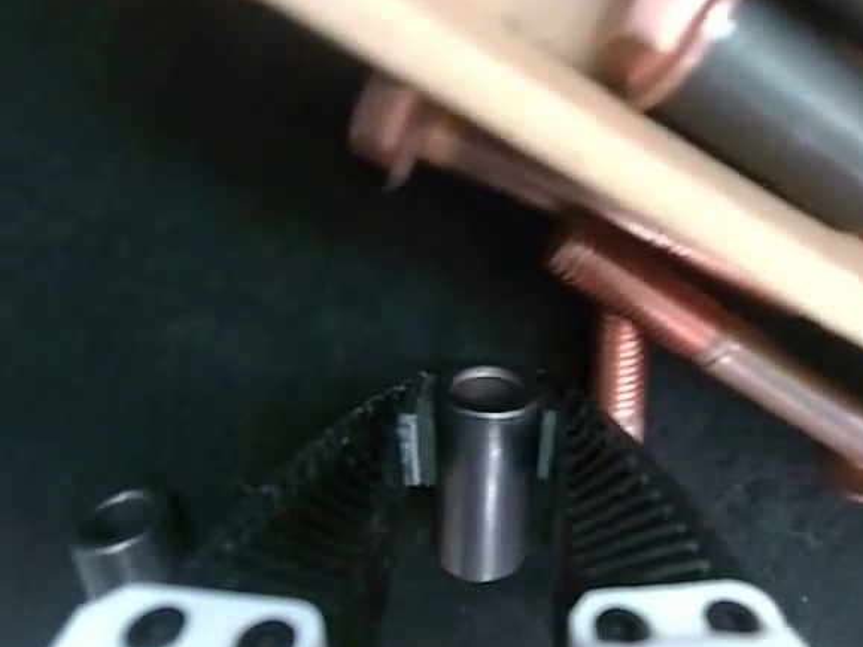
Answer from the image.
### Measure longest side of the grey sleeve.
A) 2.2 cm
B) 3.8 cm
B)

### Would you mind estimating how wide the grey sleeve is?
1.7 cm

